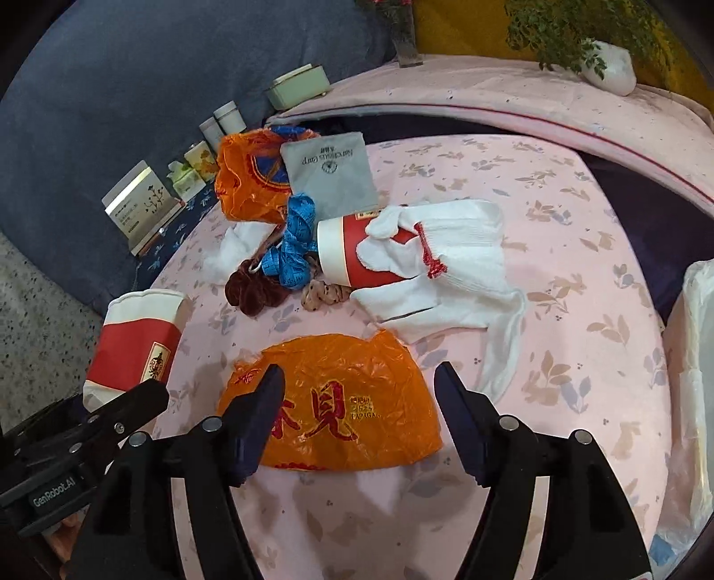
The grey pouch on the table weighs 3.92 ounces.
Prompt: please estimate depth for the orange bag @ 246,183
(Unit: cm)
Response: 18.9

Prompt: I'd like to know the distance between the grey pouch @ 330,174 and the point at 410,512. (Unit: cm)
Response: 25.3

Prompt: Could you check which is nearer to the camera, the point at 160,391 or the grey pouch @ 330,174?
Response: point at 160,391

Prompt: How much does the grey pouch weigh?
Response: The grey pouch weighs 3.92 ounces.

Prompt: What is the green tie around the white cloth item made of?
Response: The tie is red, not green.

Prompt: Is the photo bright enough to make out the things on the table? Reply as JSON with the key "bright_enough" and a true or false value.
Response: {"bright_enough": true}

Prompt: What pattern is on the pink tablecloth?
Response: Leafy sprigs

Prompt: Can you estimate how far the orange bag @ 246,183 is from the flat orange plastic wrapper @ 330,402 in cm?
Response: 16.9

